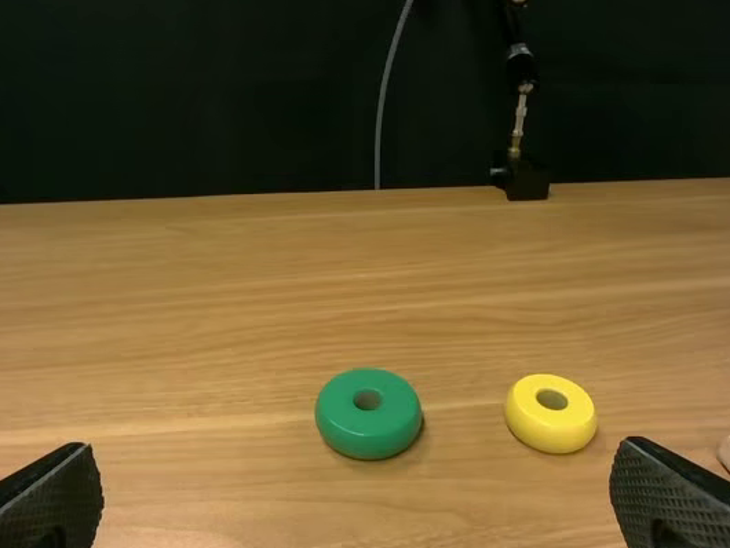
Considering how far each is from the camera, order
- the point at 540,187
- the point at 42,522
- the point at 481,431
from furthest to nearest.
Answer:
the point at 540,187 → the point at 481,431 → the point at 42,522

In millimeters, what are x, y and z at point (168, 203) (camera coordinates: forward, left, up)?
(575, 212, 77)

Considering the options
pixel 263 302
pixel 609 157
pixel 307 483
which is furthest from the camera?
pixel 609 157

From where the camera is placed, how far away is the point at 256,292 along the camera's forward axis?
422 mm

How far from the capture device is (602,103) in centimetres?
70.5

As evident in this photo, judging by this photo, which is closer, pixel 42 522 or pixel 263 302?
pixel 42 522

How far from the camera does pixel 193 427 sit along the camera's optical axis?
0.30 metres

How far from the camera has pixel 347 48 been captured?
623 mm

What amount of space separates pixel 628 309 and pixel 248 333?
0.28 metres

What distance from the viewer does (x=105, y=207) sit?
56.5 cm

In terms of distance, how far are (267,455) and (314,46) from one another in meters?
0.49

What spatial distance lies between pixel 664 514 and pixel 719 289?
1.469 ft

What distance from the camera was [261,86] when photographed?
0.63 m

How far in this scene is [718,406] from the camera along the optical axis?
32.2 cm

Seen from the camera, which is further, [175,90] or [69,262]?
[175,90]

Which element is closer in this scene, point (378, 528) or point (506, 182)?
point (378, 528)

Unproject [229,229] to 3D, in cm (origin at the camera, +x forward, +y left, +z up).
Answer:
(52.3, 13.3, 4.4)

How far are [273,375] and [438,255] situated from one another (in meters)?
0.20

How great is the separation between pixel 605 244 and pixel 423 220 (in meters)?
0.17

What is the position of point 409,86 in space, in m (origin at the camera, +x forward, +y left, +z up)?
(0.656, -0.054, 0.228)

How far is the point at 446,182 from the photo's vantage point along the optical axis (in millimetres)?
721

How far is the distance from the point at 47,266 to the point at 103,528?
289mm

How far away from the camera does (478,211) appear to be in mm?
570
